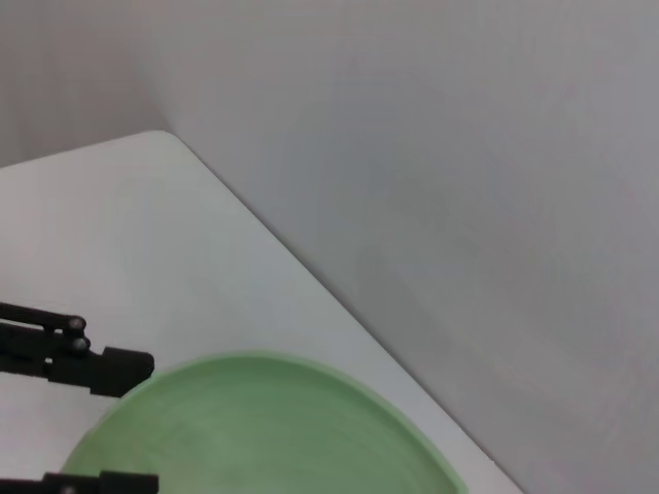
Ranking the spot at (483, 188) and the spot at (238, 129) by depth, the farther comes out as the spot at (238, 129).
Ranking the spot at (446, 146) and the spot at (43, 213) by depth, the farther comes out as the spot at (43, 213).
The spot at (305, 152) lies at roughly 0.506 metres from the camera.
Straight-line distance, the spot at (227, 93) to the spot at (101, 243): 0.176 metres.
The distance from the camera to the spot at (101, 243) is 0.554 metres.
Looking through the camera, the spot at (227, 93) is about 0.574 metres away.
